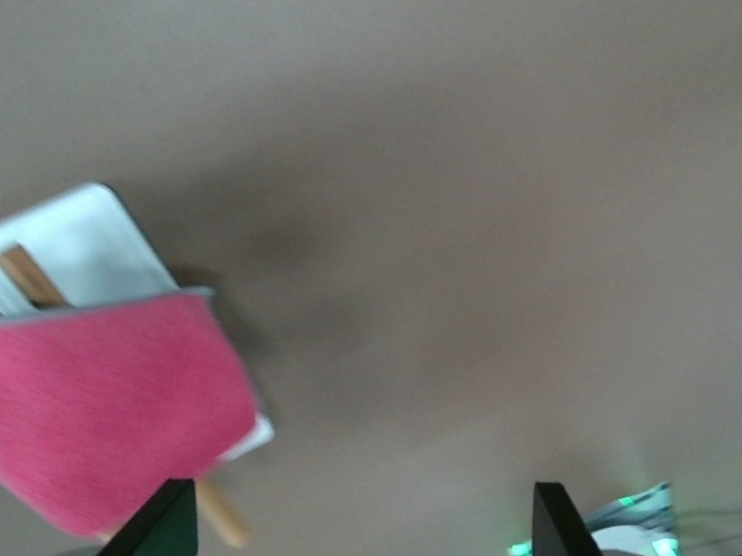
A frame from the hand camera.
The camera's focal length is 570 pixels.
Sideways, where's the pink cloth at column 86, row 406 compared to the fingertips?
Best guess: 0.155 meters to the left.
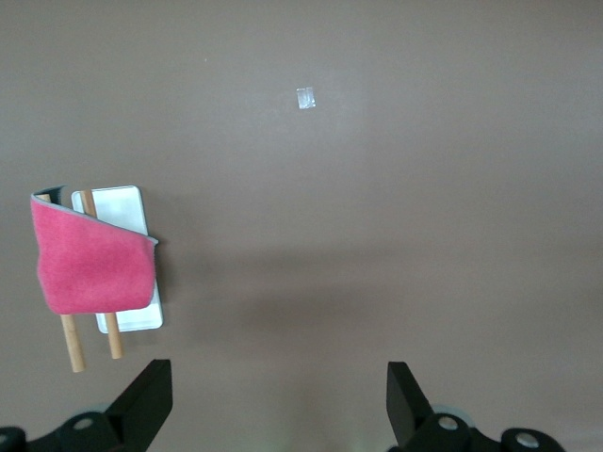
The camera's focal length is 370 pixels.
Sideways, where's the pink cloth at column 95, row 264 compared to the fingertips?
Best guess: 0.266 meters to the left.
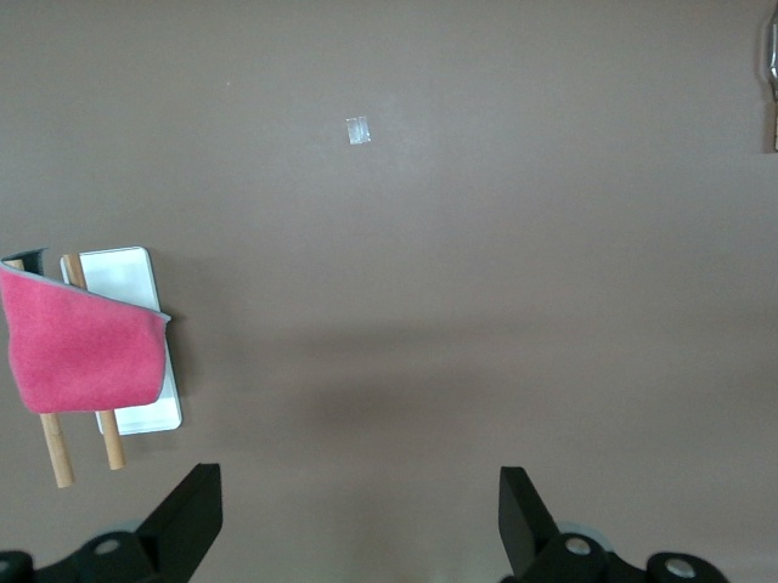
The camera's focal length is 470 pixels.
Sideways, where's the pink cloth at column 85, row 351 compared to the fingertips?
Best guess: 0.309 meters to the left.
